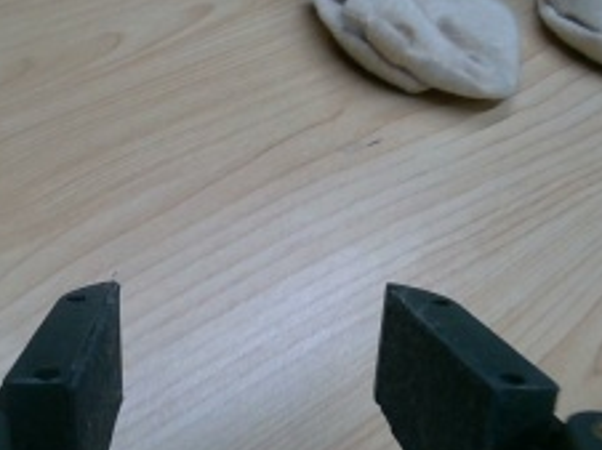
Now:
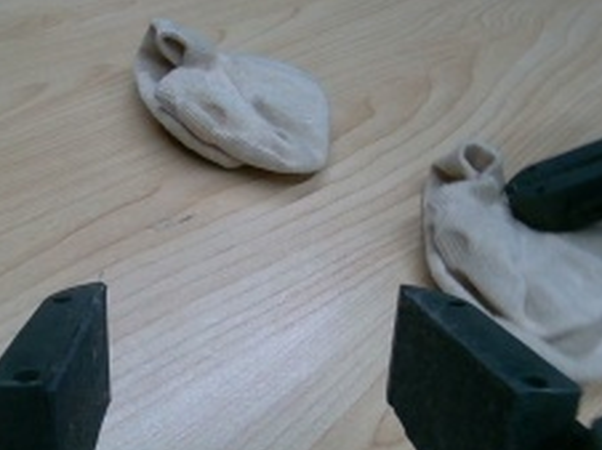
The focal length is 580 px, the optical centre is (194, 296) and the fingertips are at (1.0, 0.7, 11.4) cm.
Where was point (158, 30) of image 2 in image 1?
out of view
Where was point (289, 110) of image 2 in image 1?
[478, 32]
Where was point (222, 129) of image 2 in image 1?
[414, 50]
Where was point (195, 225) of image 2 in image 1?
[385, 148]
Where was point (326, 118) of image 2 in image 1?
[515, 41]
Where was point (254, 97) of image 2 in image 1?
[440, 17]
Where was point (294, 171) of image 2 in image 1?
[485, 97]
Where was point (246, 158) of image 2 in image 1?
[436, 82]
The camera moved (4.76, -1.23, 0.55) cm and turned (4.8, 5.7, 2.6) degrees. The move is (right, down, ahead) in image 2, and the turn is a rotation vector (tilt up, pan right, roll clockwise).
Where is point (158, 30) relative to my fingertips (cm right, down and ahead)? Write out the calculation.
Match in image 1: out of view, so can't triangulate
Depth by eye ≈ 25.4 cm
Right of the camera = (x - centre x) × depth / focal length = (158 - 194) × 25.4 / 580 = -1.6 cm
Down from the camera = (y - centre y) × depth / focal length = (30 - 296) × 25.4 / 580 = -11.6 cm
Offset = (right, down, depth) - fingertips = (-1.6, -11.6, 25.4) - (1.0, 0.7, 11.4) = (-2.6, -12.3, 14.0) cm
Between the fingers? no
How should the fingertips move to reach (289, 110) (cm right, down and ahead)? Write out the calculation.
Match in image 1: (478, 32)
Lens distortion: small
Without the rotation = (478, 32) rotated by (-4.8, -5.7, -2.6) degrees = (391, 88)
Shift in x = 391 - 289 = 102 px
Pixels from centre = 391 - 194 = 197 px
Depth = (focal length × move right - pixels from centre × move ahead) / shift = (580 × 4.76 - 197 × 0.55) / 102 = (2760.8 - 108.35) / 102 = 2652.45 / 102 = 26.0 cm
Right of the camera = (x - centre x) × depth / focal length = (289 - 194) × 26.0 / 580 = 4.3 cm
Down from the camera = (y - centre y) × depth / focal length = (110 - 296) × 26.0 / 580 = -8.3 cm
Offset = (right, down, depth) - fingertips = (4.3, -8.3, 26.0) - (1.0, 0.7, 11.4) = (3.3, -9.0, 14.6) cm
Between the fingers? no
